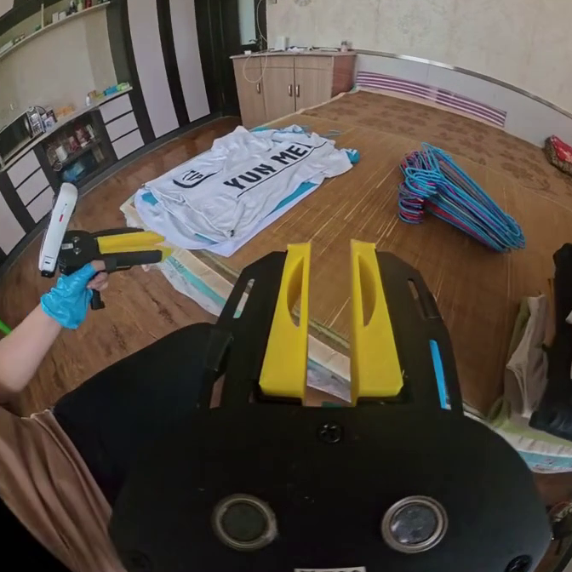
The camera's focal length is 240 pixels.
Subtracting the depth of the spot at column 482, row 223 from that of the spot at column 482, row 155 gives 0.5 m.
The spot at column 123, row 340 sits 1.4 m from the camera.
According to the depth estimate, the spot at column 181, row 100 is 2.9 m from the camera.
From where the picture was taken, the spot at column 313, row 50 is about 1.7 m away.
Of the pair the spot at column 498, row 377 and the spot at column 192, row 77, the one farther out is the spot at column 192, row 77.
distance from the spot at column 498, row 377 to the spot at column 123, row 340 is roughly 1.8 m
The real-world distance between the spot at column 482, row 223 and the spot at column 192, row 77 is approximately 4.4 m.
